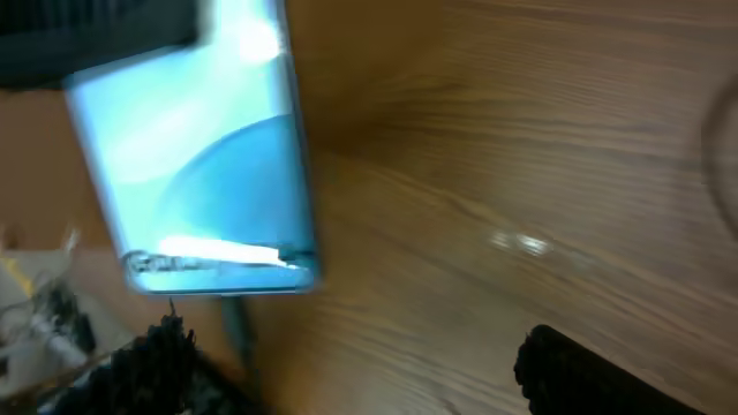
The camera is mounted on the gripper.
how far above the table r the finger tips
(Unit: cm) 32.6
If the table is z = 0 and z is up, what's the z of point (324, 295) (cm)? 0.0
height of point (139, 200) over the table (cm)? 33.2
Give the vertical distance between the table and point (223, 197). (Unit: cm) 32.2
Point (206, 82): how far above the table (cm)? 33.7
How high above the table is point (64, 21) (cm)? 36.6
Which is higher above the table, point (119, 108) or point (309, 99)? point (119, 108)
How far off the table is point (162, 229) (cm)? 32.7
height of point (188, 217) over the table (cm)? 32.4
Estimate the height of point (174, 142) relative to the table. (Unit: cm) 33.4
